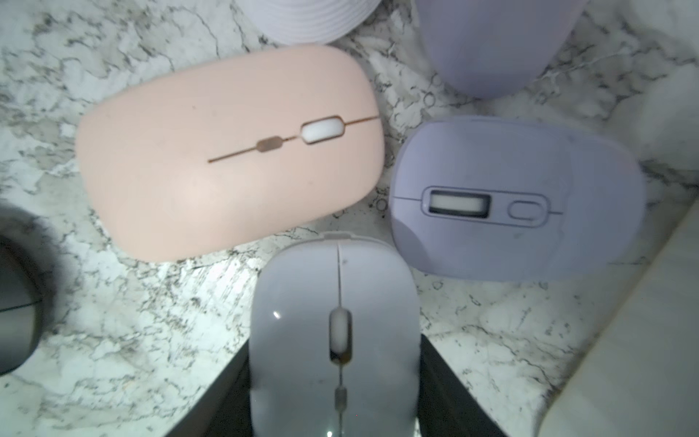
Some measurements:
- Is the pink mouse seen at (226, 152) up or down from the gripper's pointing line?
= up
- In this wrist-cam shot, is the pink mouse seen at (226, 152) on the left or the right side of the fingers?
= left
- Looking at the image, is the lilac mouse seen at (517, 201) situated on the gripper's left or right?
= right
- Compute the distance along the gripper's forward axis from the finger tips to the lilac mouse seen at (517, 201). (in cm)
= 1.5
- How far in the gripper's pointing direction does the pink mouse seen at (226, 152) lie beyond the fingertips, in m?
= 0.017
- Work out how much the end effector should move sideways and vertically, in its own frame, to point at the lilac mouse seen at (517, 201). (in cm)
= 6.0 right / 5.4 up
